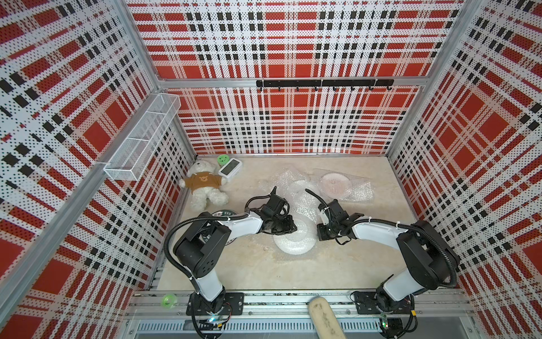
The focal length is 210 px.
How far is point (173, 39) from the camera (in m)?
0.797
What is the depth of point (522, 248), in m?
0.582
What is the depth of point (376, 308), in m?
0.733
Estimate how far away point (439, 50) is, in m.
0.836
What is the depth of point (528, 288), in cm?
56.9
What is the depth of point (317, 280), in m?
0.806
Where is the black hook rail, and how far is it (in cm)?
(315, 84), 89.4 cm
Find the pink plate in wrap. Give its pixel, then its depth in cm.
(336, 186), 108.5 cm
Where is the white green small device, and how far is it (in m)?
(228, 171), 1.100 m
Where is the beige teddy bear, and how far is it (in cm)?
(205, 184), 103.0 cm
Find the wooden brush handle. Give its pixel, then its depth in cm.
(327, 324), 67.2 cm
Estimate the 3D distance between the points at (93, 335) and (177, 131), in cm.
84.9
